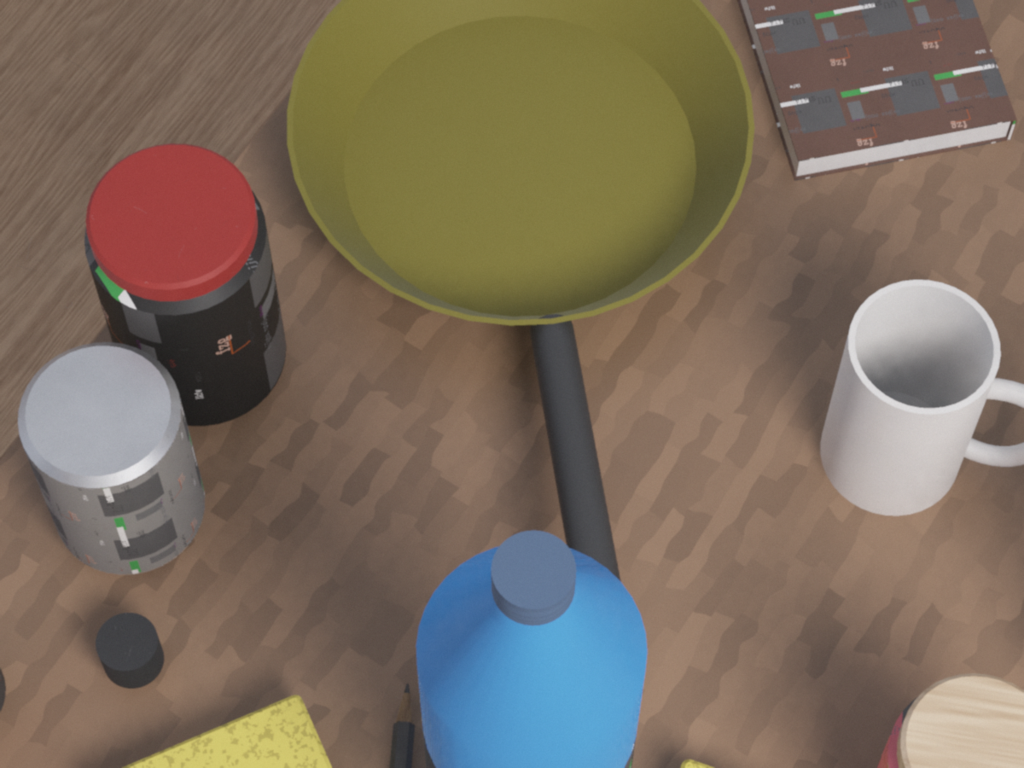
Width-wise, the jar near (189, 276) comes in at 8.3 centimeters.
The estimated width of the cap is 2.8 centimeters.
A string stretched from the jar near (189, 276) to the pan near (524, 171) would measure 24.9 centimeters.
